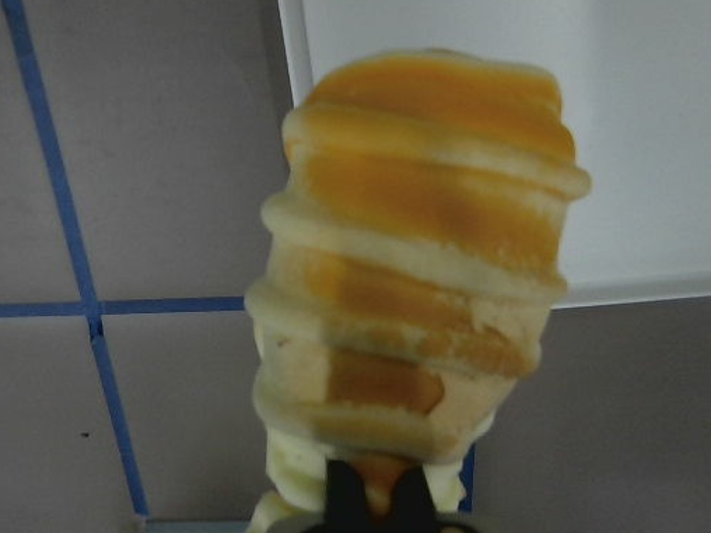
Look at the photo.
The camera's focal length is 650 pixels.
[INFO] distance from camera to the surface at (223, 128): 34.6cm
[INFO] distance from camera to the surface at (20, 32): 32.1cm
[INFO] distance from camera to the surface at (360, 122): 13.5cm
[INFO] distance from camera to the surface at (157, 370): 42.2cm
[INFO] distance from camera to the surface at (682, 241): 37.5cm
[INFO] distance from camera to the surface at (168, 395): 43.1cm
